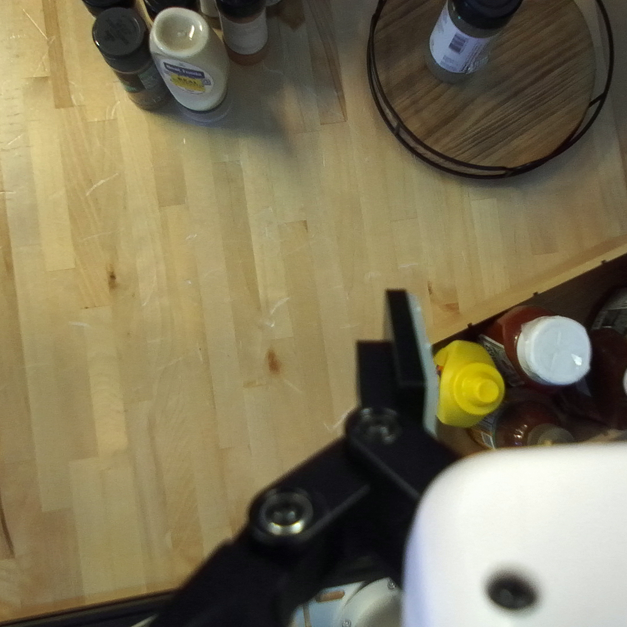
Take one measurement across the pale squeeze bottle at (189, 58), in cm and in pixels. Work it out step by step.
Actual span ≈ 5.9 cm
Edges: (160, 74), (222, 41)
Apparent span = √((222 - 160)² + (74 - 41)²) = 70 px
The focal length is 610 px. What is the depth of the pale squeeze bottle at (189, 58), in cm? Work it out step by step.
Depth = focal length × actual span / apparent span = 610 × 5.9 / 70 = 51.4 cm
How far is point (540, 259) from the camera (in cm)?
62.4
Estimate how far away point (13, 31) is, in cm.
59.3
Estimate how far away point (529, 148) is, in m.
0.603
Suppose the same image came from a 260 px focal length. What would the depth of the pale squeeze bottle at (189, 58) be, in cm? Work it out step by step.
Depth = focal length × actual span / apparent span = 260 × 5.9 / 70 = 21.9 cm
